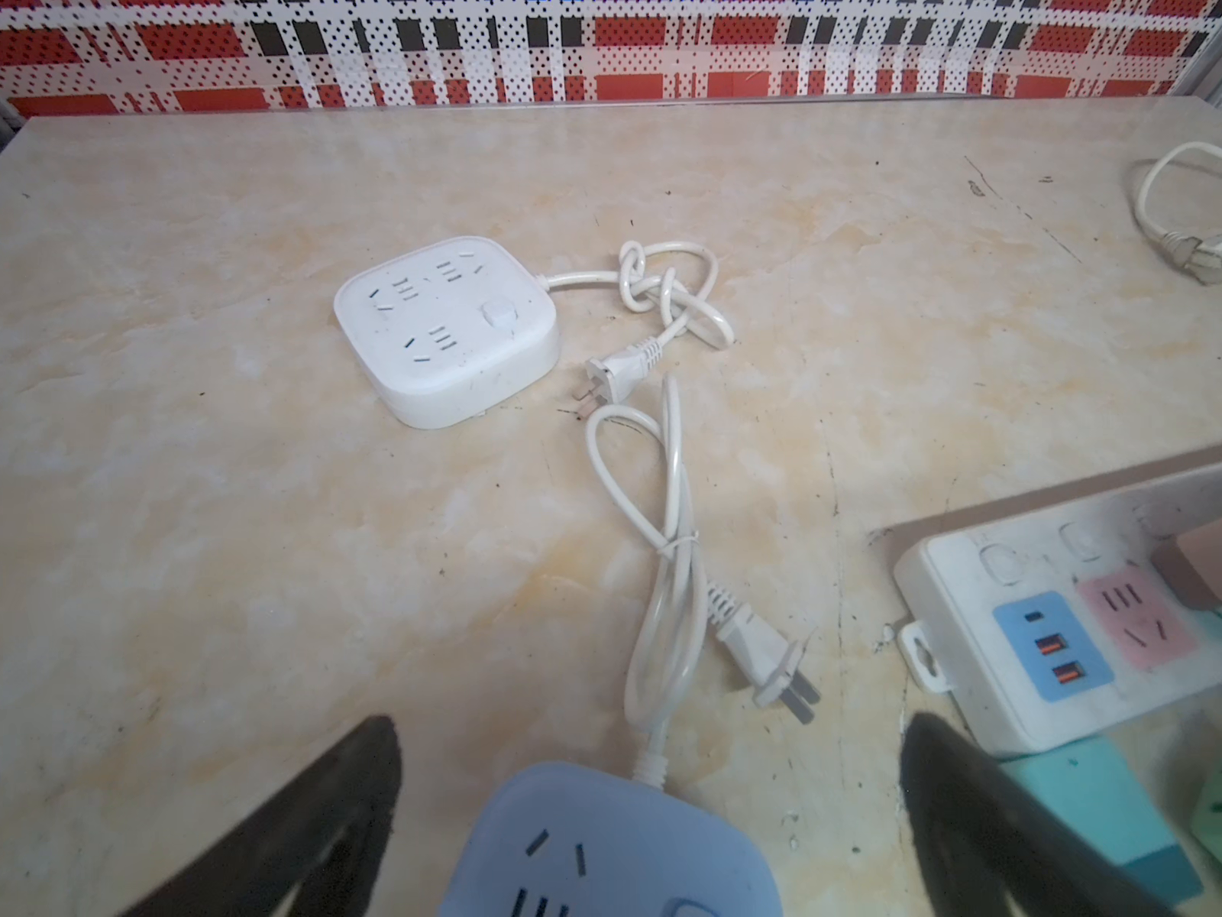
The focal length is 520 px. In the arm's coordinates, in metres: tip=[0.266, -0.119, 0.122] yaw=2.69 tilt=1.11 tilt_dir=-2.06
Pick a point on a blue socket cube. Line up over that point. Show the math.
Blue socket cube: at (620, 841)
Where the gripper would land: (628, 795)
Offset right in the image ≈ -0.002 m
Offset up in the image ≈ -0.012 m
Image right, in the arm's axes = (cos(yaw), sin(yaw)) = (cos(2.69), sin(2.69)) = (-0.900, 0.436)
Image up, in the arm's axes = (-sin(yaw), cos(yaw)) = (-0.436, -0.900)
Move = offset right * image right + offset up * image up = -0.002 * (-0.900, 0.436) + (-0.012) * (-0.436, -0.900) = (0.007, 0.010) m
Target = tip + move = (0.266, -0.119) + (0.007, 0.010) = (0.273, -0.109) m
Distance to move = sqrt(0.007^2 + 0.010^2) = 0.012 m
Lined up to begin with (within 0.02 m)? 0.012 < 0.02, so yes
